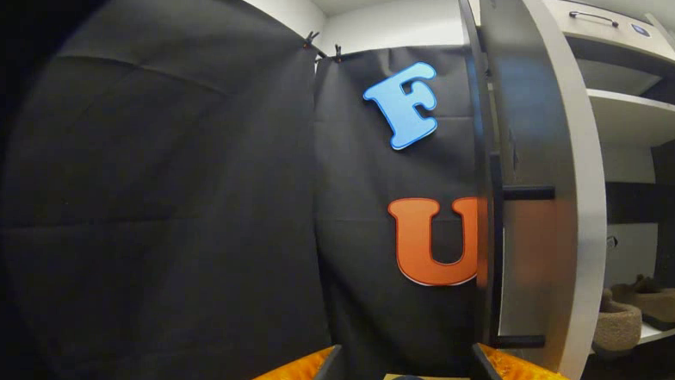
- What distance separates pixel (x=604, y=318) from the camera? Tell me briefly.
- The camera sees pixel (x=604, y=318) at a depth of 19.4 cm.
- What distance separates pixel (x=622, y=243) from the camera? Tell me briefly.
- The camera sees pixel (x=622, y=243) at a depth of 35.6 cm.
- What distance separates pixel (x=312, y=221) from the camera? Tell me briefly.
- The camera sees pixel (x=312, y=221) at a depth of 83.6 cm.
